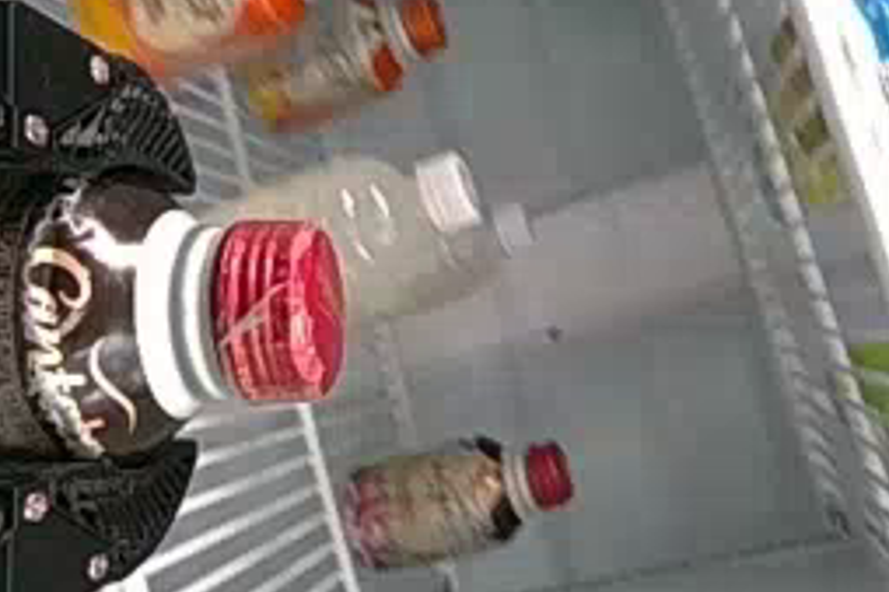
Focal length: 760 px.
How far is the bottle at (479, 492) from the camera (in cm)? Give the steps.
True size ≈ 12.9 cm
Endpoints: (348, 526), (569, 470)
Apparent size = sqrt((569 - 348)^2 + (526 - 470)^2) = 228 px
Depth = focal length * true size / apparent size = 760 * 12.9 / 228 = 43.0 cm
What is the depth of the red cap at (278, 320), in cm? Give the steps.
True size ≈ 3.8 cm
Endpoints: (278, 222), (278, 401)
Apparent size = 401 - 222 = 179 px
Depth = focal length * true size / apparent size = 760 * 3.8 / 179 = 16.1 cm
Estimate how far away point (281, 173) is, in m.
0.508
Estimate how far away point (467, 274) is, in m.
0.429
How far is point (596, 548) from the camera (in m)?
0.570
